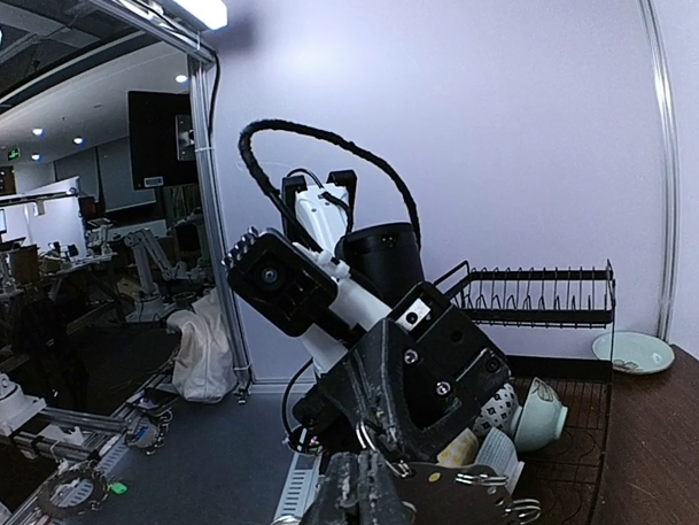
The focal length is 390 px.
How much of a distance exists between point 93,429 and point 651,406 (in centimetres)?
110.8

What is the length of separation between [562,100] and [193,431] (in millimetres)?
995

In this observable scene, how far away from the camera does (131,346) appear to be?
2972mm

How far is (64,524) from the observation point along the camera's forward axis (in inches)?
15.50

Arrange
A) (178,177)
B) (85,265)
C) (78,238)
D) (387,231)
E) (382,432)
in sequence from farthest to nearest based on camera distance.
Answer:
(78,238)
(85,265)
(178,177)
(387,231)
(382,432)

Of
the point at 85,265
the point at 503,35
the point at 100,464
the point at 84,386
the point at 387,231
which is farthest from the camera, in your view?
the point at 85,265

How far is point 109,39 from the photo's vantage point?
2.669 m

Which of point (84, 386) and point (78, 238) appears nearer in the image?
point (84, 386)

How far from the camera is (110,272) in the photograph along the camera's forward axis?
3.723 meters

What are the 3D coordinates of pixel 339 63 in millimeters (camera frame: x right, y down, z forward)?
(-21, -385, 691)

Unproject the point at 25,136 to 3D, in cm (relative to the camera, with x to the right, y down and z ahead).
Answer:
(-408.1, -157.9, 355.4)

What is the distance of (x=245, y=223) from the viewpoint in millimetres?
774

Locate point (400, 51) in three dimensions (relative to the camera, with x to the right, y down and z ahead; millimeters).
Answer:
(98, -410, 678)

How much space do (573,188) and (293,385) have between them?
734mm

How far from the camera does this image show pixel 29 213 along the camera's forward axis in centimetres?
302.2

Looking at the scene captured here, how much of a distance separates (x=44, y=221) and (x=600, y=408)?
451.6 centimetres

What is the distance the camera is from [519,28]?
0.646m

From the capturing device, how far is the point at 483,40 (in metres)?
0.660

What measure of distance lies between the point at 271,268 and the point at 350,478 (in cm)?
11.8

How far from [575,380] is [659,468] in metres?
0.265

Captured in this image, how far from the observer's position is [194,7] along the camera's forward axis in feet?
1.641

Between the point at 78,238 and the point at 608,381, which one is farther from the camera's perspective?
the point at 78,238

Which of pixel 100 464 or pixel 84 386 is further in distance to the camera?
pixel 84 386
